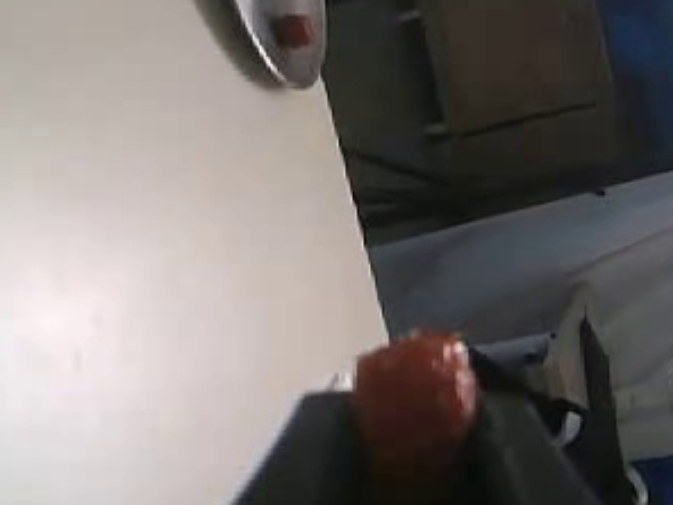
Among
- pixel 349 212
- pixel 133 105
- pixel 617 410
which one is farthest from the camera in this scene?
pixel 617 410

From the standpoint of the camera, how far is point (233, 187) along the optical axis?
0.630 m

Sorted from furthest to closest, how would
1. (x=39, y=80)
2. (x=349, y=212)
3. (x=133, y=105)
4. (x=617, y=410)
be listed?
(x=617, y=410), (x=349, y=212), (x=133, y=105), (x=39, y=80)

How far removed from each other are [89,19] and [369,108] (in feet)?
9.591

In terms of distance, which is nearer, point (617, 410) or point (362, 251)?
point (362, 251)

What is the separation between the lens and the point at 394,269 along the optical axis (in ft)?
7.742

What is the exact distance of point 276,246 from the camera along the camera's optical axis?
2.194ft

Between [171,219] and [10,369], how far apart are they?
0.155 metres

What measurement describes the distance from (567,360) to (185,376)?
134.0 centimetres

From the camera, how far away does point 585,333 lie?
1.977m

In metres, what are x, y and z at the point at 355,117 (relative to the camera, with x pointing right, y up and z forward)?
(0.057, 0.405, 3.329)

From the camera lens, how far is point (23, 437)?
41.3 centimetres

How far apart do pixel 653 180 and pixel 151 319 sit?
6.062ft

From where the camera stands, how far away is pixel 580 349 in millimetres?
1925

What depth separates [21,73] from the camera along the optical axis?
0.456 meters

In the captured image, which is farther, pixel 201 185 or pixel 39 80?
pixel 201 185

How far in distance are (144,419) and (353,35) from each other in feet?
9.858

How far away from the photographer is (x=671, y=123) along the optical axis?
3.419 meters

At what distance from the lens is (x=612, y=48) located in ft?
11.285

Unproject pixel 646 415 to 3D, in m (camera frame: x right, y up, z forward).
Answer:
(0.555, -0.290, 1.996)

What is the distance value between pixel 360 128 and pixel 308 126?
2.579 m

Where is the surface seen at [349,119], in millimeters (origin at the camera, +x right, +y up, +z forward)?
(37, 394, 3298)

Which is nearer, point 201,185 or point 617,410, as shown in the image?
point 201,185
